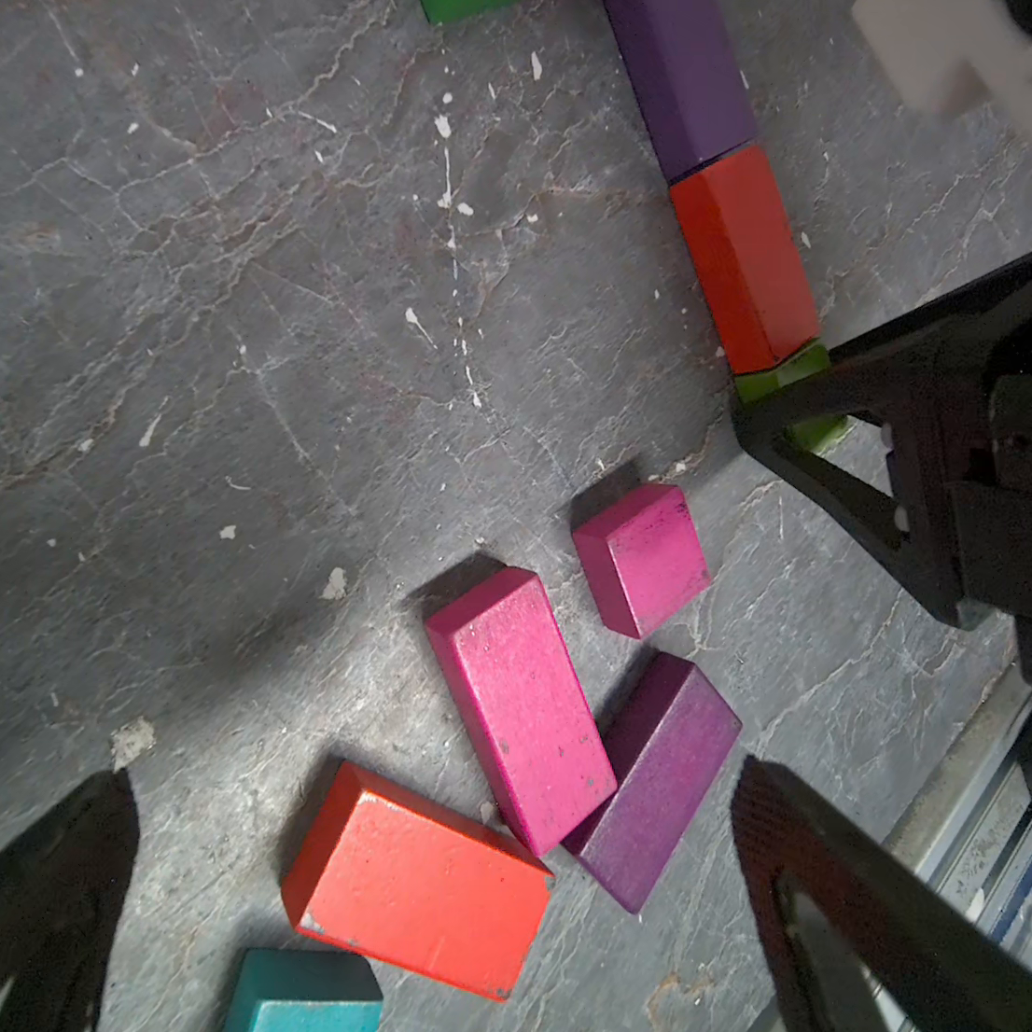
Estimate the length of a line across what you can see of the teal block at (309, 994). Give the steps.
Physical size ≈ 3.3 cm
Edge pixels: (230, 994), (383, 994)
Size in the image = 383 - 230 = 153 px
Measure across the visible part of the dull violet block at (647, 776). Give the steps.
Physical size ≈ 6.0 cm
Edge pixels: (592, 875), (704, 675)
Size in the image = √((704 - 592)² + (875 - 675)²) = 229 px
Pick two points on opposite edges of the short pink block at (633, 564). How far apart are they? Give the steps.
Physical size ≈ 3.4 cm
Edge pixels: (587, 581), (699, 542)
Size in the image = √((699 - 587)² + (581 - 542)²) = 119 px
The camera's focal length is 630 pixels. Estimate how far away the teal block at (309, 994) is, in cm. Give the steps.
Depth = focal length × physical size / size in the image = 630 × 3.3 / 153 = 13.6 cm
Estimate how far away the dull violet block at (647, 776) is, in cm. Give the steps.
Depth = focal length × physical size / size in the image = 630 × 6.0 / 229 = 16.5 cm
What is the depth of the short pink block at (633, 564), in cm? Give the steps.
Depth = focal length × physical size / size in the image = 630 × 3.4 / 119 = 18.0 cm
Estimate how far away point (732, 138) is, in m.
0.19
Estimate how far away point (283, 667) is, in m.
0.14
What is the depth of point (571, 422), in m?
0.18
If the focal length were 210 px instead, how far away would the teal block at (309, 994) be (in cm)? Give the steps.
Depth = focal length × physical size / size in the image = 210 × 3.3 / 153 = 4.5 cm
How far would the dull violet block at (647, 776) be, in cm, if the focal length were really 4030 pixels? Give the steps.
Depth = focal length × physical size / size in the image = 4030 × 6.0 / 229 = 105.6 cm
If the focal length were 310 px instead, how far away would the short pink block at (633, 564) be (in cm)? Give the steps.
Depth = focal length × physical size / size in the image = 310 × 3.4 / 119 = 8.9 cm
